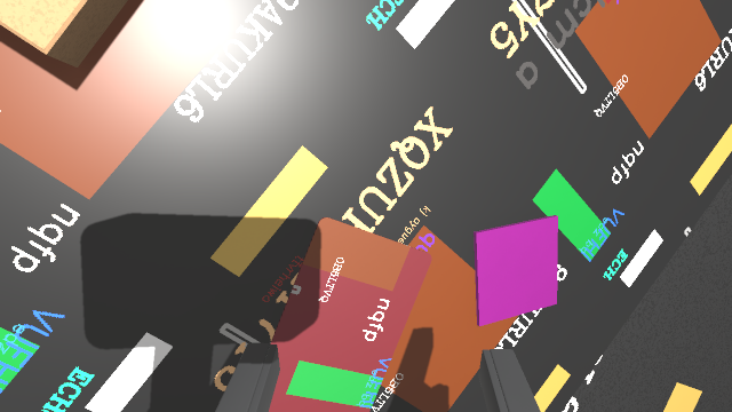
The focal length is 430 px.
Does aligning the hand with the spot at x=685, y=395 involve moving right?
yes
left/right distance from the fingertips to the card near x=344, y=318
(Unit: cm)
left by 1.4 centimetres
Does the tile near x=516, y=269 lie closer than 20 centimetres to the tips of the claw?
yes
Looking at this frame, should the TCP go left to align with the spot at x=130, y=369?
yes
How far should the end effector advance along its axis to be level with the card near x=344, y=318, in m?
0.043 metres
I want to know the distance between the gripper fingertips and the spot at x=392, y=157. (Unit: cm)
7.9 centimetres
